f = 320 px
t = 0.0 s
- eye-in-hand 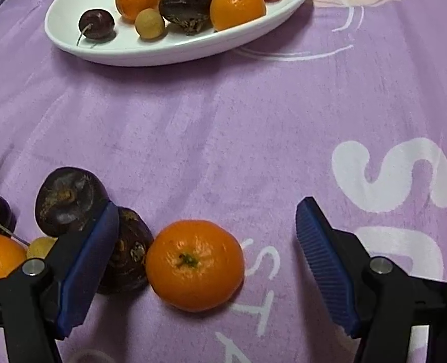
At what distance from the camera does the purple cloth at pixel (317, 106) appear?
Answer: About 185 mm from the camera.
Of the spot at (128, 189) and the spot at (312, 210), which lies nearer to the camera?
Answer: I'd say the spot at (312, 210).
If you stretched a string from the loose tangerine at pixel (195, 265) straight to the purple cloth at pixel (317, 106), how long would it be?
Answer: roughly 124 mm
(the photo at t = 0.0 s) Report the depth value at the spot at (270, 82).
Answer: Around 200 mm.
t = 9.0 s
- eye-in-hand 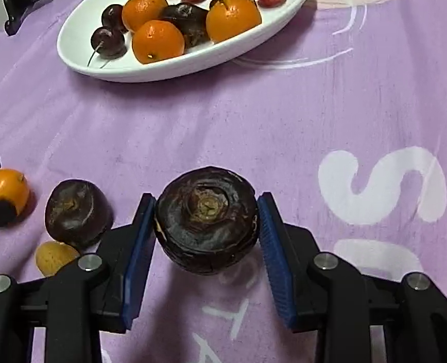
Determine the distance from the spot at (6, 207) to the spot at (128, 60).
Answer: Somewhere around 166 mm.
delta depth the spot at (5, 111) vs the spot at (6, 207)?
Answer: Roughly 124 mm.
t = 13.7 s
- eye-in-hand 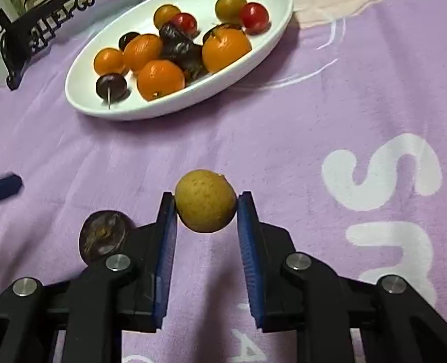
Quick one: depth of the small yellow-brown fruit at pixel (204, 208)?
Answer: About 115 mm from the camera.
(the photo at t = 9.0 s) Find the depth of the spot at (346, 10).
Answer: 233 mm from the camera.
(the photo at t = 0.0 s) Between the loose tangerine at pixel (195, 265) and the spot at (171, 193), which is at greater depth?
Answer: The spot at (171, 193) is farther.
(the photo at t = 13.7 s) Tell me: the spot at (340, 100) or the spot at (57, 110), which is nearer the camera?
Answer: The spot at (340, 100) is nearer.
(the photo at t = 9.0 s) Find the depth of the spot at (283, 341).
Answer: Close to 125 mm.
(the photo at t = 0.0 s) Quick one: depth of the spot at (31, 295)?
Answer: Roughly 66 mm.
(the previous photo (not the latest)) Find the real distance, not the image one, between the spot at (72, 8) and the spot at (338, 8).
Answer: Close to 389 mm.
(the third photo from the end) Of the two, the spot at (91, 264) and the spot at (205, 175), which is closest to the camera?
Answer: The spot at (91, 264) sits closer.
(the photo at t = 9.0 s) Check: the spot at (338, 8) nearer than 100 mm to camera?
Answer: no
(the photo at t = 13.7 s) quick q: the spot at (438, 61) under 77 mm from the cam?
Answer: no
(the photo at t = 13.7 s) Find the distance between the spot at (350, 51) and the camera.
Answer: About 234 mm.
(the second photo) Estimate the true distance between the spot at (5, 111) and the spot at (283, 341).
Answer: ~327 mm
